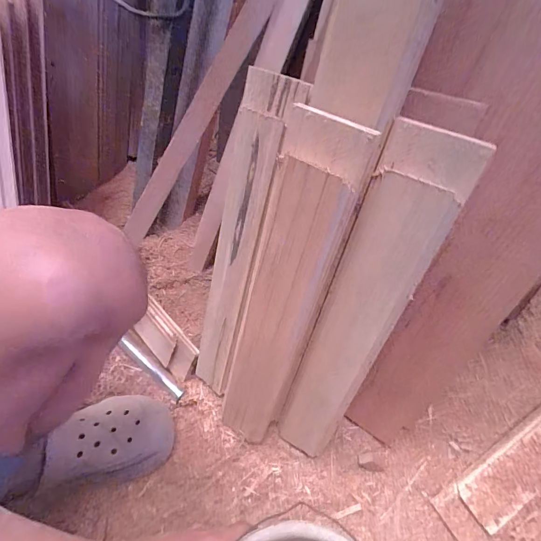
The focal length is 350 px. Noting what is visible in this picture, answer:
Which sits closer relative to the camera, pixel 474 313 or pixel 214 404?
pixel 474 313

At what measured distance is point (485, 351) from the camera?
1.955ft

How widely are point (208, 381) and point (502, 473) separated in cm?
43.5

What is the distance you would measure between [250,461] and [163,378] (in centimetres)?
19.7

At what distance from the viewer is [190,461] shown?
1.674 feet

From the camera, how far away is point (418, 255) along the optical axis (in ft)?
0.992

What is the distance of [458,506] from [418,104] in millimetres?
512

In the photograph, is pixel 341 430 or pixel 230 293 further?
pixel 341 430

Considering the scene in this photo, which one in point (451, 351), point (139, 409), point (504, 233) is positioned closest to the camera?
point (504, 233)

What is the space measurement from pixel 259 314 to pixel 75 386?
0.193m

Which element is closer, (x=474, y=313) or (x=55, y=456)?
(x=474, y=313)

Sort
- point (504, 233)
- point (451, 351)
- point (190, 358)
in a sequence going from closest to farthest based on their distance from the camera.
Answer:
point (504, 233), point (451, 351), point (190, 358)

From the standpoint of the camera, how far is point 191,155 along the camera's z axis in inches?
25.02

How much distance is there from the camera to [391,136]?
0.931 ft

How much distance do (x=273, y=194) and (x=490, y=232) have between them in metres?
0.204

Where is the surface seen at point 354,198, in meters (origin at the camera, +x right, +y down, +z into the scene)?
(0.069, -0.059, 0.287)

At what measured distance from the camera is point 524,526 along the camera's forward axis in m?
0.470

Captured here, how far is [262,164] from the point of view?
1.206ft

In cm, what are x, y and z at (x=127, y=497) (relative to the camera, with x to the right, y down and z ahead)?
(-20.3, 32.2, 49.8)

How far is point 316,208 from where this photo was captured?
0.294 m

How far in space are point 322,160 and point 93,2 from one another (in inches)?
23.73

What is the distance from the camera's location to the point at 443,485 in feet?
1.651

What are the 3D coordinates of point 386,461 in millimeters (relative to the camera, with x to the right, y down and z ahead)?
(171, 279, 515)
